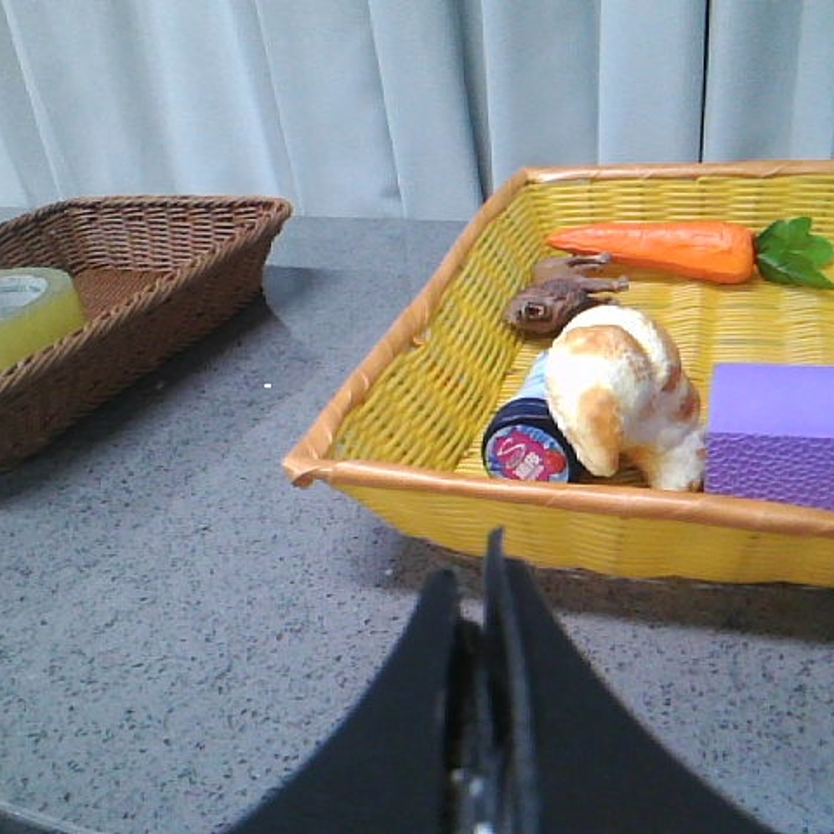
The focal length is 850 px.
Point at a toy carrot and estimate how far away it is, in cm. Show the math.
Location: (709, 251)
Endpoints: (547, 242), (832, 253)
Apparent span = sqrt((832 - 547)**2 + (253 - 242)**2) = 285 px
Real span ~ 19.1 cm
Distance from the camera = focal length * real span / apparent span = 850 * 19.1 / 285 = 57.0 cm
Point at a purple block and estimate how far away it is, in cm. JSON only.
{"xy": [791, 426], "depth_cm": 32.5}
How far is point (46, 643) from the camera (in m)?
0.36
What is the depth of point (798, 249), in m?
0.56
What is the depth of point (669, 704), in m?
0.30
